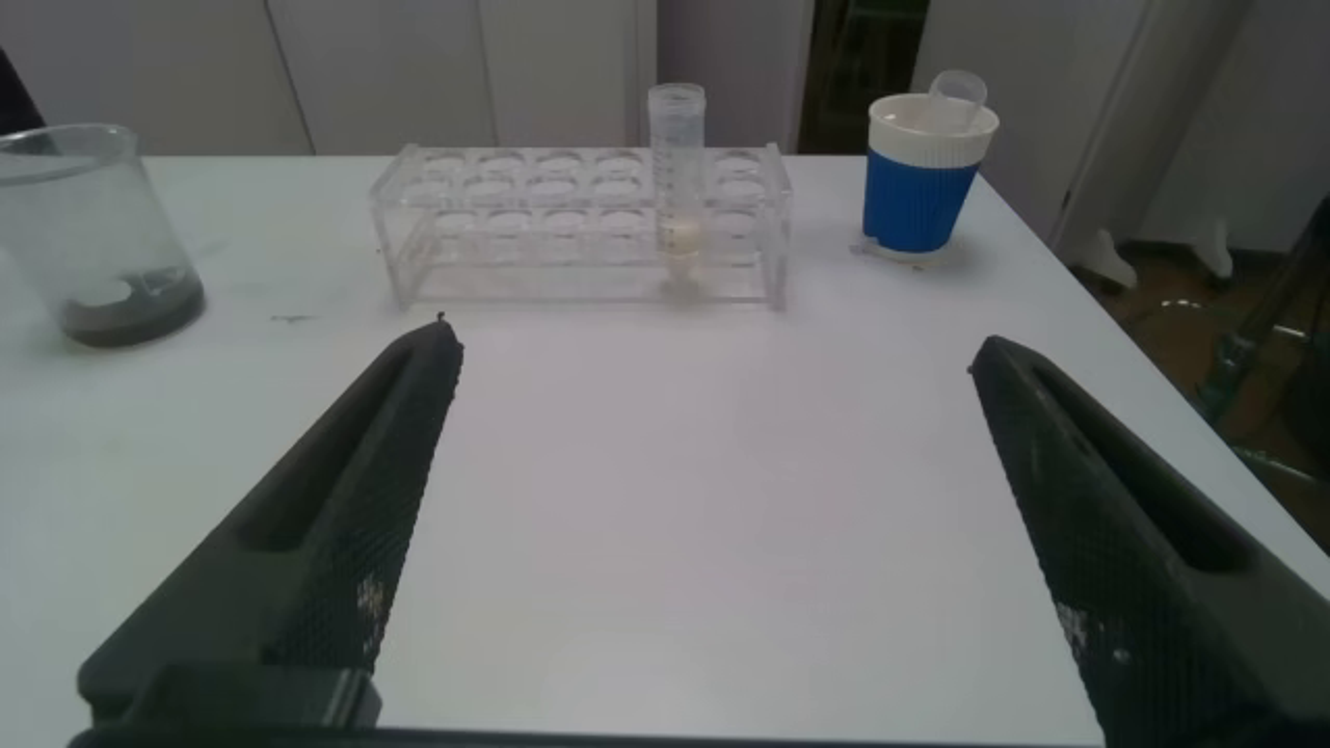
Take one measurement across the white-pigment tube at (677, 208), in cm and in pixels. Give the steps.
Actual span ≈ 11.4 cm
Endpoints: (677, 84), (677, 285)
Apparent span = 285 - 84 = 201 px
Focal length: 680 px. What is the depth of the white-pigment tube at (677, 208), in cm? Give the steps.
Distance from the camera = focal length × actual span / apparent span = 680 × 11.4 / 201 = 38.6 cm
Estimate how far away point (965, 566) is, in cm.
26.9
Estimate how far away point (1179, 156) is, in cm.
169.4
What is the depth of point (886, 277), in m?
0.440
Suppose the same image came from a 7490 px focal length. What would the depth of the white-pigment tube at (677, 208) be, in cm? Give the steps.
Distance from the camera = focal length × actual span / apparent span = 7490 × 11.4 / 201 = 424.8 cm
